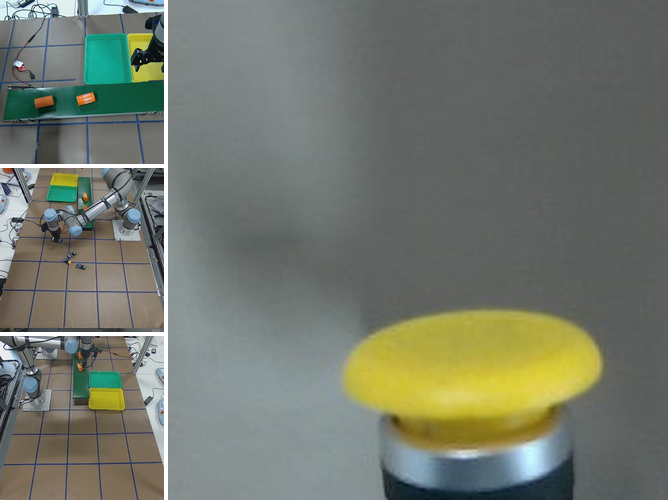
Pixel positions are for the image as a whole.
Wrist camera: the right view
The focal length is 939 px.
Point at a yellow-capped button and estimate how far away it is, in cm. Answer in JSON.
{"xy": [470, 363], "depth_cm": 14.4}
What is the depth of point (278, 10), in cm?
20.6
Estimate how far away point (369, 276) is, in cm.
21.4
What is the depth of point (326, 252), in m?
0.214
